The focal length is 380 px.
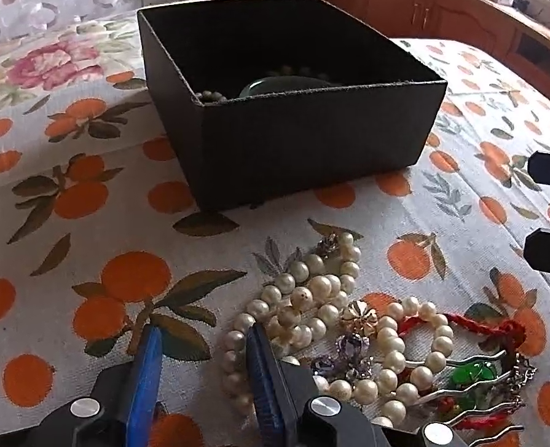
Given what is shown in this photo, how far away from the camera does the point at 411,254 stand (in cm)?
16.6

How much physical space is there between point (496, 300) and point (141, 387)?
6.16 inches

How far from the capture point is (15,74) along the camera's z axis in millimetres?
779

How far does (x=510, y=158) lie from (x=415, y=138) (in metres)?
0.114

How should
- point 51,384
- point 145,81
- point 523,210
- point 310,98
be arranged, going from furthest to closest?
point 145,81, point 523,210, point 310,98, point 51,384

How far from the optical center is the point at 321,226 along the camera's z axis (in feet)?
0.557

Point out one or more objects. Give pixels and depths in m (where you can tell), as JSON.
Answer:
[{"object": "pearl strands", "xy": [302, 296]}, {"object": "open black box", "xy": [290, 118], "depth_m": 0.142}]

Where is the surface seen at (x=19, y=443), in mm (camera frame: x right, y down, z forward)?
(-52, 47, 56)

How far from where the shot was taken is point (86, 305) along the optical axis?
12.8 cm

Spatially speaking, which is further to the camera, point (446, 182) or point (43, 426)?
point (446, 182)

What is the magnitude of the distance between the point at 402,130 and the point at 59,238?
6.66 inches

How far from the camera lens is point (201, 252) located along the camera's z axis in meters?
0.152

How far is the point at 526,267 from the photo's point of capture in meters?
0.172

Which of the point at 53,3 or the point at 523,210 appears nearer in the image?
the point at 523,210

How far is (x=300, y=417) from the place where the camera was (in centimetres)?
7.7

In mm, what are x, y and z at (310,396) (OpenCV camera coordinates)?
(10, 41, 84)

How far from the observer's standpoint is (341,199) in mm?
182

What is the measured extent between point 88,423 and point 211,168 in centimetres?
10.3
